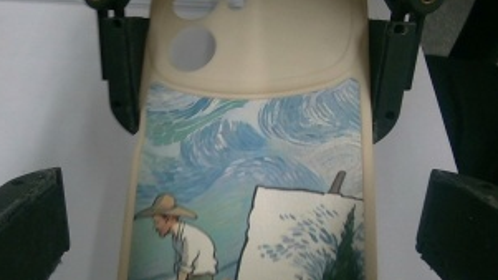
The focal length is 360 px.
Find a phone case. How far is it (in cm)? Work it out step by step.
Position in the image: (249, 199)
Edges: (136, 157), (371, 157)
Size in the image = 371 - 136 = 235 px
True size ≈ 8.0 cm
Depth = focal length · true size / size in the image = 360 · 8.0 / 235 = 12.3 cm
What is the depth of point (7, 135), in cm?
22.6
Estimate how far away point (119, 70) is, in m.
0.125
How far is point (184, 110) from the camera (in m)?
0.129
